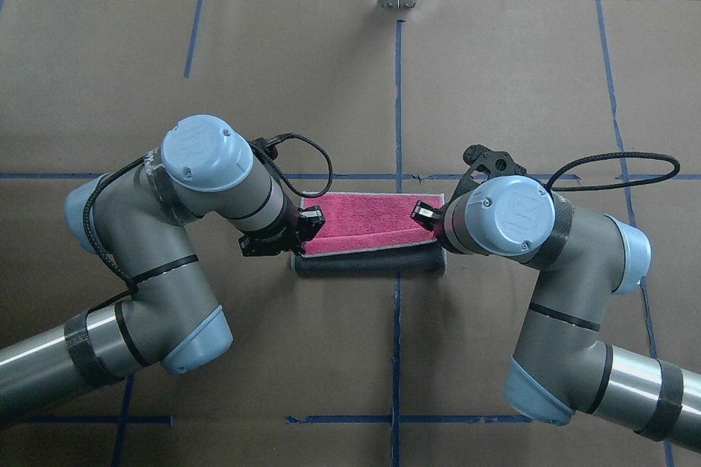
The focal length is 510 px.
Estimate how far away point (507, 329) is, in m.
0.81
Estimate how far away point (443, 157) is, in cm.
90.5
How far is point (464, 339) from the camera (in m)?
0.80
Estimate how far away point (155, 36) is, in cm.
99.4
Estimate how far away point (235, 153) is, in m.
0.50
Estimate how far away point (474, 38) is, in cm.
100.9
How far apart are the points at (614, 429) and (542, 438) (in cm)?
10.8
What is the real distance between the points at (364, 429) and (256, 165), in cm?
42.4
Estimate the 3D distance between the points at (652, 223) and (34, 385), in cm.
87.1
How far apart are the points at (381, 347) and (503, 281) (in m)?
0.22
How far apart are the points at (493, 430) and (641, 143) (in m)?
0.57
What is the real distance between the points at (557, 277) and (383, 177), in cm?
44.9
